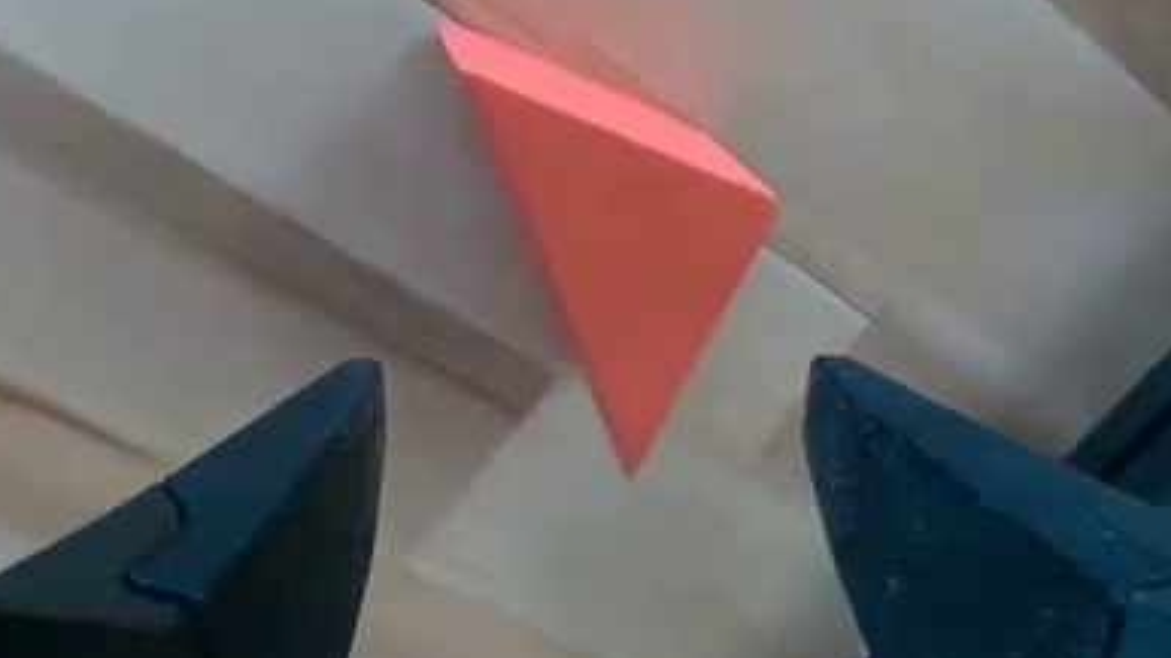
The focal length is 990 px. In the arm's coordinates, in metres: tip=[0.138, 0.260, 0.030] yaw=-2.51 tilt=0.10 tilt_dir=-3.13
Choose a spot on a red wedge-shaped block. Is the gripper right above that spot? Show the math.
Red wedge-shaped block: pixel (647, 207)
Going straight down, the gripper lands at: (591, 344)
Error right in the picture ≈ 0.006 m
Error up in the picture ≈ 0.017 m
Picture right, in the arm's axes = (cos(yaw), sin(yaw)) = (cos(-2.51), sin(-2.51)) = (-0.807, -0.590)
Picture up, in the arm's axes = (-sin(yaw), cos(yaw)) = (0.590, -0.807)
Move = error right × picture right + error up × picture up = 0.006 × (-0.807, -0.590) + 0.017 × (0.590, -0.807) = (0.005, -0.017) m
Target = tip + move = (0.138, 0.260) + (0.005, -0.017) = (0.143, 0.243) m
Length of the move = √(0.005² + (-0.017)²) = 0.018 m
Lined up (within 0.02 m)? 0.018 < 0.02, so yes
